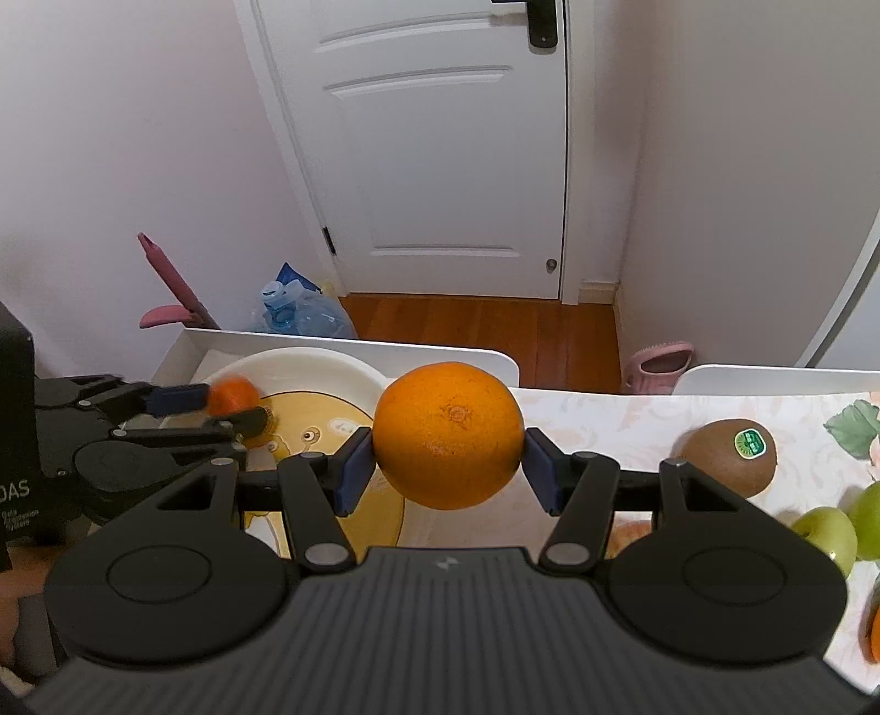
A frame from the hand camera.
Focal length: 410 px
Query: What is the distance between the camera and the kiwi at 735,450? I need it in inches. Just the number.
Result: 7.0
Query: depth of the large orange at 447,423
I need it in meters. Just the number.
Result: 0.120
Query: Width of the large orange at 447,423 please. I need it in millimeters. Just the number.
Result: 49
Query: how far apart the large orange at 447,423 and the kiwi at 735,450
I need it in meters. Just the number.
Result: 0.171
